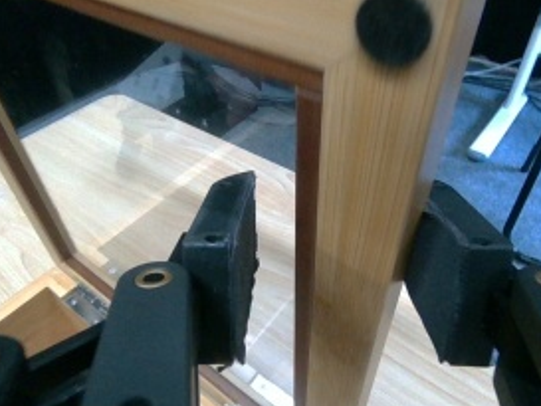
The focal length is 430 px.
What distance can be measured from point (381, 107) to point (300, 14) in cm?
1.8

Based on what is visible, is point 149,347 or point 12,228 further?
point 12,228

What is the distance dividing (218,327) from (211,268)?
0.011 metres

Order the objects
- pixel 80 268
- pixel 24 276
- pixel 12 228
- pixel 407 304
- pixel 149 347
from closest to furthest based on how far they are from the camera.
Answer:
pixel 149 347, pixel 80 268, pixel 407 304, pixel 24 276, pixel 12 228

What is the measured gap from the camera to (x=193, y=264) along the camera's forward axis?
0.236 ft

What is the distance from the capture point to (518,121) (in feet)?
5.086

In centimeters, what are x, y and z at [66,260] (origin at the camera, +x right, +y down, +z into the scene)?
(-14.2, 4.0, 30.5)

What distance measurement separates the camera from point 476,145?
1397mm

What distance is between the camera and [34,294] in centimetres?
29.2

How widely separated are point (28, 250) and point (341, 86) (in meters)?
0.431

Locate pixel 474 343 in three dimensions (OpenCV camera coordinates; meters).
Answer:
(0.037, 0.025, 0.077)

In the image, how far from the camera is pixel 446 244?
0.252 feet

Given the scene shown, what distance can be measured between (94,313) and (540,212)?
1.306m

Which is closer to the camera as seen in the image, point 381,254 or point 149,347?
point 149,347

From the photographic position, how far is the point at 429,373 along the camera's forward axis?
316 millimetres

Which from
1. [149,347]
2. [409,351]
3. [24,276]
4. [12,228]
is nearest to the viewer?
[149,347]

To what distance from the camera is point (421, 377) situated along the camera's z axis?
31.4 cm

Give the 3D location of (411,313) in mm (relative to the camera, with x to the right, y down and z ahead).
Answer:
(116, 91, 352)

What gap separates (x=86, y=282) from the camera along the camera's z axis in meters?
0.294

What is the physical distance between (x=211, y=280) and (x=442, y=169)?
1.438 metres

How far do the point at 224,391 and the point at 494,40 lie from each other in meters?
2.004

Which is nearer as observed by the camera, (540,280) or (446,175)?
(540,280)

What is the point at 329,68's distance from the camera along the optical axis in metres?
0.063
